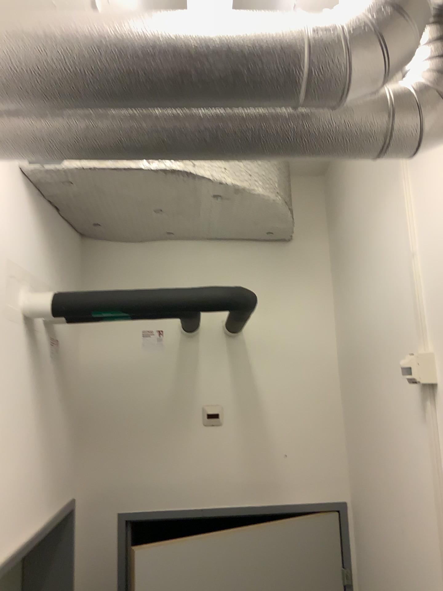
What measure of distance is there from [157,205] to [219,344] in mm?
727

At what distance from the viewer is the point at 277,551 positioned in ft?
6.50

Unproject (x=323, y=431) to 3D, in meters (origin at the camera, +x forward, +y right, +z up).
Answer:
(2.24, 0.47, -0.65)

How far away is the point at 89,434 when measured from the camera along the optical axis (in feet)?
7.07

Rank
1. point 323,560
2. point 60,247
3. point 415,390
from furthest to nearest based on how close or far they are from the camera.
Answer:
point 323,560, point 60,247, point 415,390

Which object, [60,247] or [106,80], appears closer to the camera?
[106,80]

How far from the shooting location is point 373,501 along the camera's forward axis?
1.84 meters

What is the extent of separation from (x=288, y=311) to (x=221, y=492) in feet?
2.83

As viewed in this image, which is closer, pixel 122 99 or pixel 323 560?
pixel 122 99

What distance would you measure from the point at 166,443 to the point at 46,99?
1682 mm

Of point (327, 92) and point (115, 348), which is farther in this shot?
point (115, 348)

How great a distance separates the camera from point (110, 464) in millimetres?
2137

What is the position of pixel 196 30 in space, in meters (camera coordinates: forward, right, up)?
(0.73, -0.04, 0.38)

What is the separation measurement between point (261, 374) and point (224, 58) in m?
1.71

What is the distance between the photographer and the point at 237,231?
2.23 meters

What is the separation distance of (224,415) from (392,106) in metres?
1.61

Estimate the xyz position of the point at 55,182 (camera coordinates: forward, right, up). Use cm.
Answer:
(166, -56, 36)

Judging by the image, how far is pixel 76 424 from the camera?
2.16 m

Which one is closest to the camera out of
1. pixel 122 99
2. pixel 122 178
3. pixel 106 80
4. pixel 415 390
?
pixel 106 80

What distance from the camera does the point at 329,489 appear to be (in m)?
2.19

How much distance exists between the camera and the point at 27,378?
5.08 ft

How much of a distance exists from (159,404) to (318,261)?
1014mm

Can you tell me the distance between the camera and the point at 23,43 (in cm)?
72
